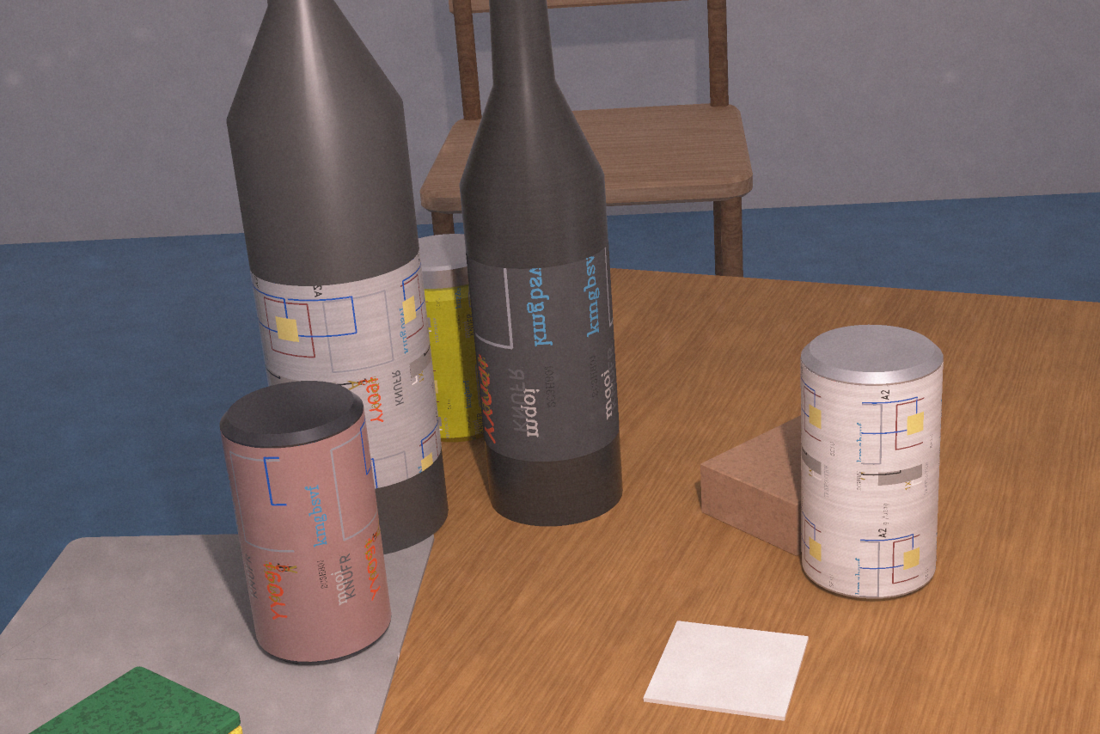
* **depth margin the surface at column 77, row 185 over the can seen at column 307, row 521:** 270.2 cm
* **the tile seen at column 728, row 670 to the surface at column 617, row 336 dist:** 41.7 cm
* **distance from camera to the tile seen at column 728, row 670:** 67.8 cm
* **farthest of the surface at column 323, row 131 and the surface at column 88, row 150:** the surface at column 88, row 150
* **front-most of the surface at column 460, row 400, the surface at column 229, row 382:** the surface at column 460, row 400
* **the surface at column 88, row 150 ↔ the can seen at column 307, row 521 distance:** 287.8 cm
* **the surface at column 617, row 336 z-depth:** 106.2 cm
